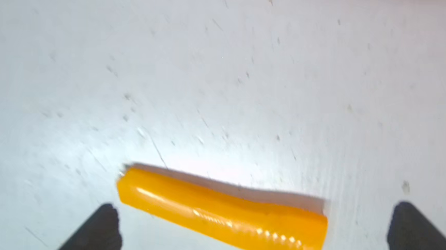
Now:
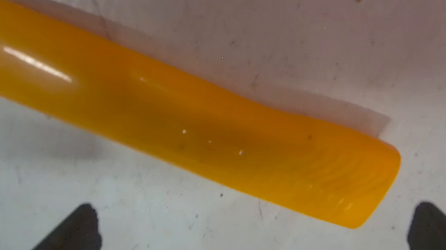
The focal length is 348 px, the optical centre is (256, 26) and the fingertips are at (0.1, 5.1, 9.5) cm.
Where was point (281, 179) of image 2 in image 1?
[257, 238]
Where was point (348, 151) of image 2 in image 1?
[290, 218]
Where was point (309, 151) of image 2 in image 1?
[267, 220]
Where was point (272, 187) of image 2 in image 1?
[255, 243]
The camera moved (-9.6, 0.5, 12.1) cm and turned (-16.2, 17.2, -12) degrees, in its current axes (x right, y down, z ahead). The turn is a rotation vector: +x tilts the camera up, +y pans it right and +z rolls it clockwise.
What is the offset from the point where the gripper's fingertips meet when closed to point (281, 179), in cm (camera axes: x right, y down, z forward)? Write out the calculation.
In image 1: (257, 238)
Lens distortion: small
With the camera's turn undone = (257, 238) rotated by (16.2, -17.2, 12) degrees = (123, 114)
Parallax in x = 123 - 281 = -158 px
Pixels from centre = 123 - 256 = -133 px
Depth = (focal length × move right - pixels from centre × move ahead) / parallax = (348 × (-9.6) - (-133) × 12.1) / (-158) = (-3340.8 - (-1609.3)) / (-158) = -1731.5 / (-158) = 11.0 cm
Right of the camera ≈ 0.8 cm
Down from the camera ≈ 4.5 cm
From the fingertips = (right, down, depth) - fingertips = (0.8, 4.5, 11.0) - (0.1, 5.1, 9.5) = (0.7, -0.6, 1.5) cm
Is that point where the fingertips would close? no
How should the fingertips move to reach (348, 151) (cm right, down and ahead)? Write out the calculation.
In image 1: (290, 218)
Lens distortion: small
With the camera's turn undone = (290, 218) rotated by (16.2, -17.2, 12) degrees = (158, 100)
Parallax in x = 158 - 348 = -190 px
Pixels from centre = 158 - 256 = -98 px
Depth = (focal length × move right - pixels from centre × move ahead) / parallax = (348 × (-9.6) - (-98) × 12.1) / (-190) = (-3340.8 - (-1185.8)) / (-190) = -2155 / (-190) = 11.3 cm
Right of the camera ≈ 3.0 cm
Down from the camera ≈ 3.8 cm
From the fingertips = (right, down, depth) - fingertips = (3.0, 3.8, 11.3) - (0.1, 5.1, 9.5) = (2.9, -1.3, 1.8) cm
Is that point where the fingertips would close? no
